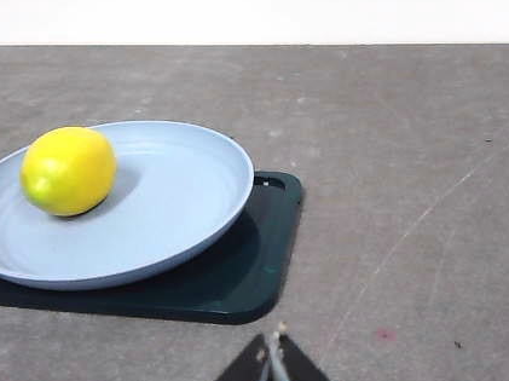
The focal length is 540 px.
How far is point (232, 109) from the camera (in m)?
0.556
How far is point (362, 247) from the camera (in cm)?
35.7
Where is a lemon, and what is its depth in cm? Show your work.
Pixel: (69, 165)
Endpoints: (67, 127), (67, 215)
Size in the image = 215 − 127 = 88 px
Physical size ≈ 6.2 cm
Distance = focal length × physical size ÷ size in the image = 540 × 6.2 ÷ 88 = 38.0 cm
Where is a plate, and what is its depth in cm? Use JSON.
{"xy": [184, 177], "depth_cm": 41.8}
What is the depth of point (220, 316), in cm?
30.5
